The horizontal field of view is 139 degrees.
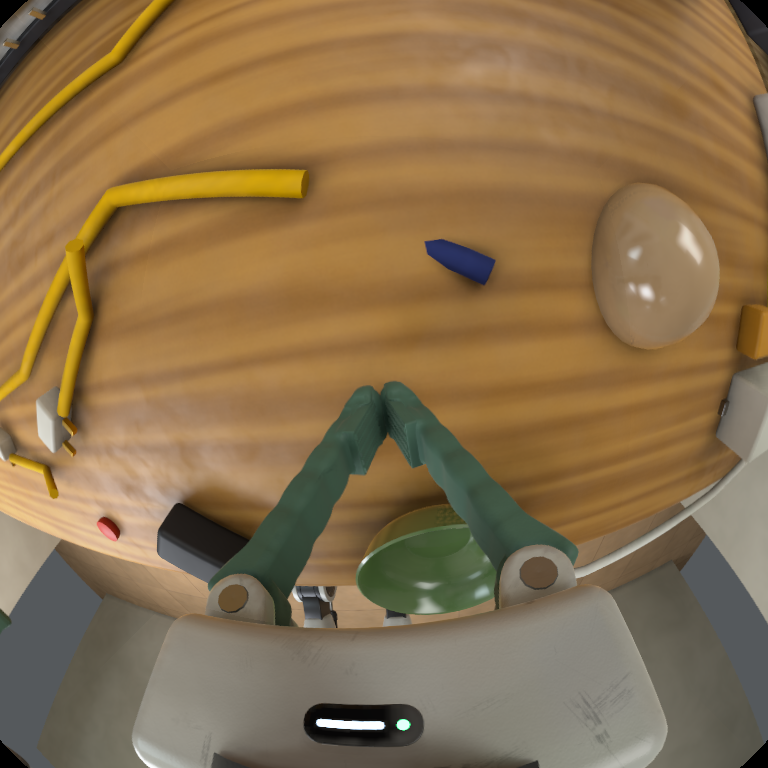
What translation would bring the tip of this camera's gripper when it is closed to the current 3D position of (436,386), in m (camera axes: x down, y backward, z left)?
(-0.012, -0.038, -0.036)

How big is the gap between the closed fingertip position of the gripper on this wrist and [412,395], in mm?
26

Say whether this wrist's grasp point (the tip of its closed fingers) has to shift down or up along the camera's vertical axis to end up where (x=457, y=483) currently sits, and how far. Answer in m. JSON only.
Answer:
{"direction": "down", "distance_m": 0.020}

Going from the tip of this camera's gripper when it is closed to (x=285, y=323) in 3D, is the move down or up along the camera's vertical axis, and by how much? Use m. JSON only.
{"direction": "up", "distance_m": 0.053}

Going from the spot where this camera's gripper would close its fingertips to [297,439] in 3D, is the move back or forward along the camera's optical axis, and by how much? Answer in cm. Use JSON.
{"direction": "forward", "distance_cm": 5.6}

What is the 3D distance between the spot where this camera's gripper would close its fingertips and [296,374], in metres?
0.072

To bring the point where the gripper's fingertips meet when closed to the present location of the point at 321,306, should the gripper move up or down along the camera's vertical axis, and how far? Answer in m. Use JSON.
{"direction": "up", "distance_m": 0.062}

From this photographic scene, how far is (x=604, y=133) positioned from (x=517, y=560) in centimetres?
26.5

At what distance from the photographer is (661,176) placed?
0.141m

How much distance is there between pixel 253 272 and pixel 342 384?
96 mm

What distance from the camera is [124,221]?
0.524 feet

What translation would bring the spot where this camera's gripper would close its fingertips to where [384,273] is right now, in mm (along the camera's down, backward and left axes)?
(-81, -8, 0)

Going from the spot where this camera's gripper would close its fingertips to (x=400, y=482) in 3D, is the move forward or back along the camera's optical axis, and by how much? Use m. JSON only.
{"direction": "forward", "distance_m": 0.073}

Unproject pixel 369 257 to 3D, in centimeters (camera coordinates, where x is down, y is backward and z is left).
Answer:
(-7.6, -18.0, 0.9)

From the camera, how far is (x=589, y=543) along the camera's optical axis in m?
1.407

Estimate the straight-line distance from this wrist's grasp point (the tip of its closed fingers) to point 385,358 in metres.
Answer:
0.043

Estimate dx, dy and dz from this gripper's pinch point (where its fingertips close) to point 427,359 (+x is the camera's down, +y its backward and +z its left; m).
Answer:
(-0.030, -0.030, -0.029)

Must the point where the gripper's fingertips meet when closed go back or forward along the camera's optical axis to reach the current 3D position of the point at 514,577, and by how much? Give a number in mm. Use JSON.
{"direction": "back", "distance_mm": 118}

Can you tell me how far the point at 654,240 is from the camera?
132 millimetres

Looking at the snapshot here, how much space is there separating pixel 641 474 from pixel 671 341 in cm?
17.5
